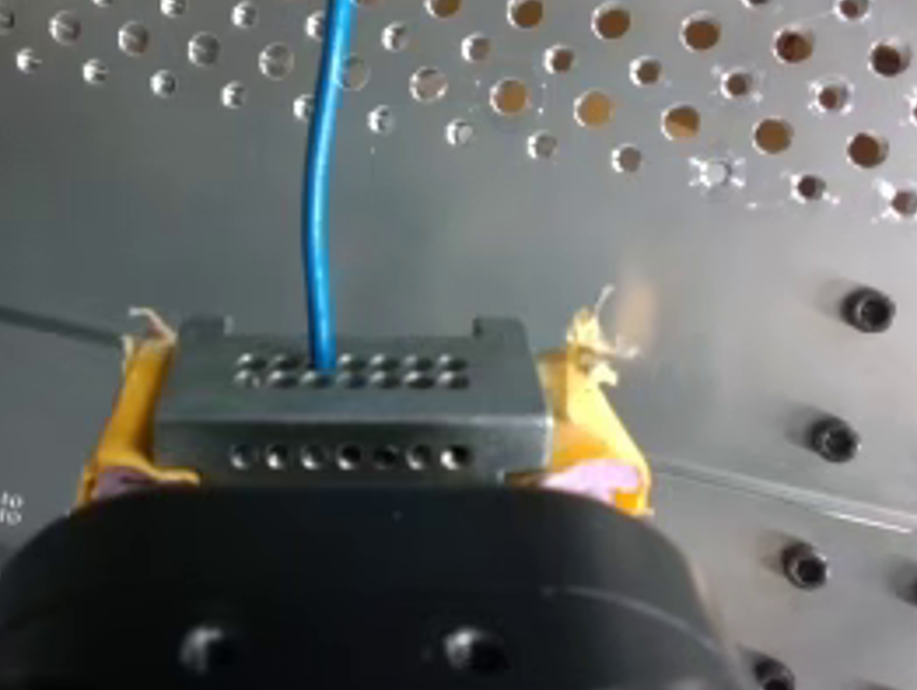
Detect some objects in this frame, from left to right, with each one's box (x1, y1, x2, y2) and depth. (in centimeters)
- black peg: [780, 543, 830, 588]; 24.6 cm
- black peg: [808, 417, 861, 462]; 24.1 cm
- black peg: [840, 287, 896, 333]; 23.6 cm

